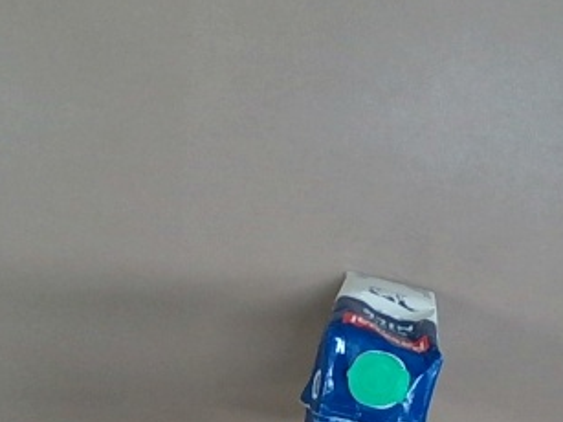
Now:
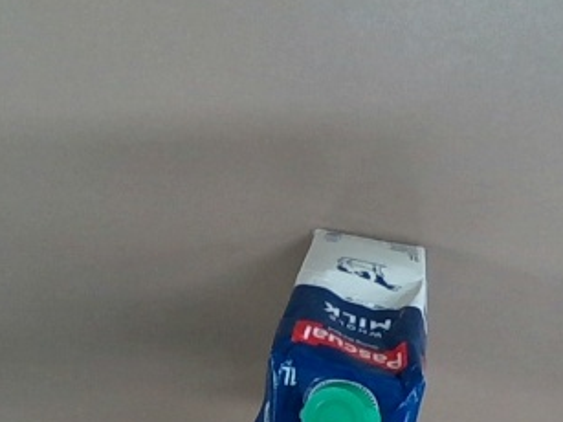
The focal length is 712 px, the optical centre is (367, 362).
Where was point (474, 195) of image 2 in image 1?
[476, 254]
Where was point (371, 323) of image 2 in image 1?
[397, 327]
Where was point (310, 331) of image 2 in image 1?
[356, 318]
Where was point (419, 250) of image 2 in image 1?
[430, 293]
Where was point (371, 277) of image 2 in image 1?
[395, 301]
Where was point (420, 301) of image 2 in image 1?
[434, 320]
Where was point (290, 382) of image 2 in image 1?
[340, 350]
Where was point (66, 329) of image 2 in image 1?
[127, 340]
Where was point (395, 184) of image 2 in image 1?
[414, 241]
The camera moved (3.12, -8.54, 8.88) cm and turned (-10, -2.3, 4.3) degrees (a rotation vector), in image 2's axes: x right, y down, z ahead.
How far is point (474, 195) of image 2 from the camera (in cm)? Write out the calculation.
In image 1: (476, 254)
Lens distortion: small
With the camera's turn undone = (476, 254) rotated by (10, 2.3, -4.3) degrees = (497, 111)
Parallax in y = 111 − 195 = -84 px
Pixels from centre = 111 − 362 = -251 px
Depth = (focal length × move down − pixels from centre × move ahead) / parallax = (712 × (-8.54) − (-251) × 8.88) / (-84) = (-6080.48 − (-2228.88)) / (-84) = -3851.6 / (-84) = 45.9 cm
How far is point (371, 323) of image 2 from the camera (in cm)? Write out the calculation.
In image 1: (397, 327)
Lens distortion: small
With the camera's turn undone = (397, 327) rotated by (10, 2.3, -4.3) degrees = (419, 197)
Parallax in y = 197 − 323 = -126 px
Pixels from centre = 197 − 362 = -165 px
Depth = (focal length × move down − pixels from centre × move ahead) / parallax = (712 × (-8.54) − (-165) × 8.88) / (-126) = (-6080.48 − (-1465.2)) / (-126) = -4615.28 / (-126) = 36.6 cm
